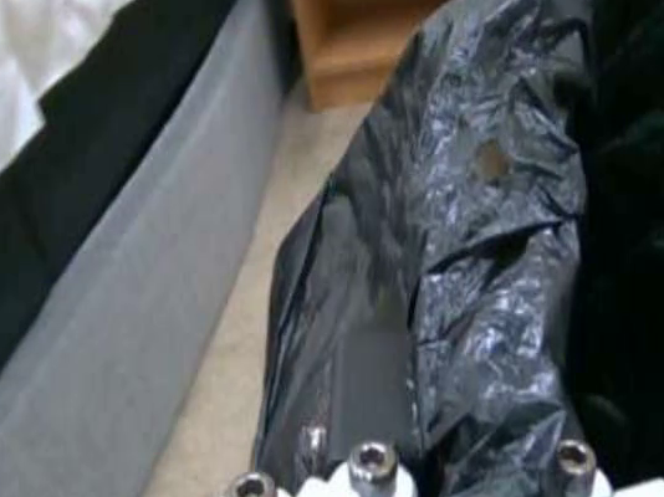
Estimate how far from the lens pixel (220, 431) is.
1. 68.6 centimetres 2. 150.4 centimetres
1
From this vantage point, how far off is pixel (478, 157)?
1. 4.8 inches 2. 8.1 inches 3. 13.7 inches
1
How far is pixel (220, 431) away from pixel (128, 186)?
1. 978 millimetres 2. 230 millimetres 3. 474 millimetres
2
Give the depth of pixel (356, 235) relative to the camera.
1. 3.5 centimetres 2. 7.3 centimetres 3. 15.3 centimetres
3
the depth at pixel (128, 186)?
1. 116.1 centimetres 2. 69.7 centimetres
2
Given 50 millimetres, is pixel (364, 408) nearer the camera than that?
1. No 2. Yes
1
